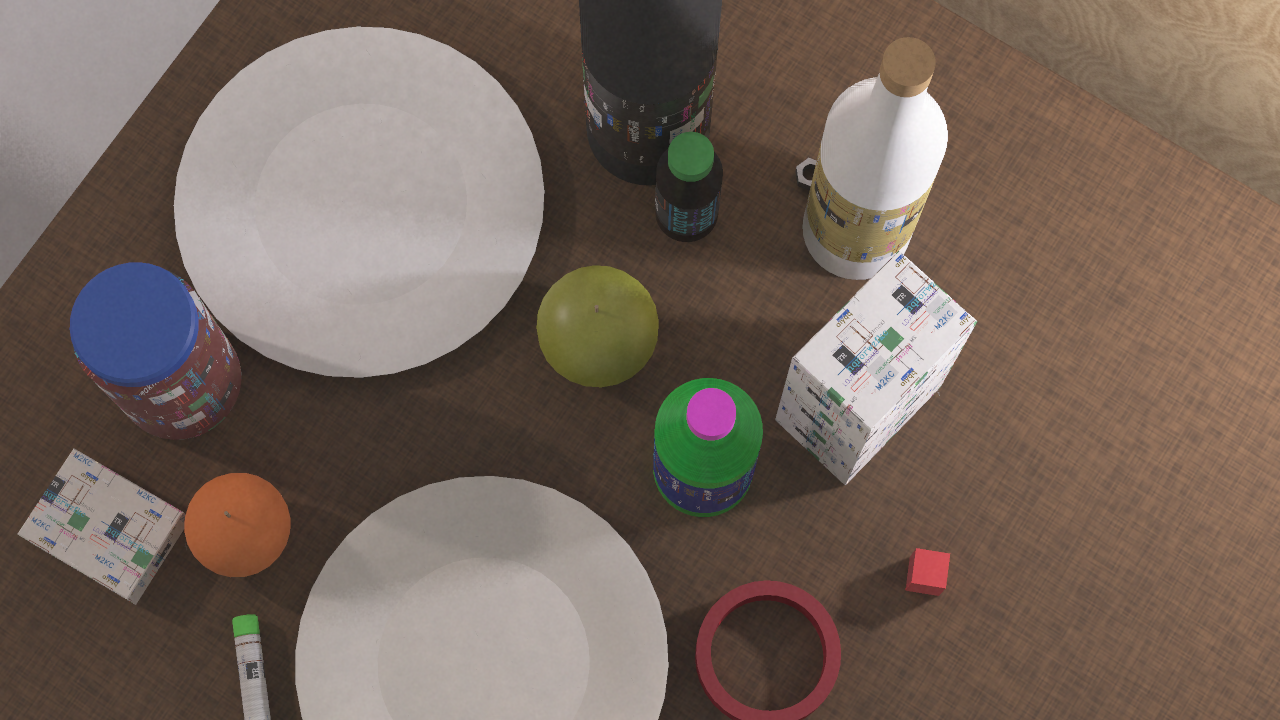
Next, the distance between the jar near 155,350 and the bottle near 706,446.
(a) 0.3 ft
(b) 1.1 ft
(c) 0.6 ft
b
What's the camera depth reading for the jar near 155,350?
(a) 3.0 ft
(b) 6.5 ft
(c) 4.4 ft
c
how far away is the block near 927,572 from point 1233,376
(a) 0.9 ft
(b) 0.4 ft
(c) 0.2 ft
a
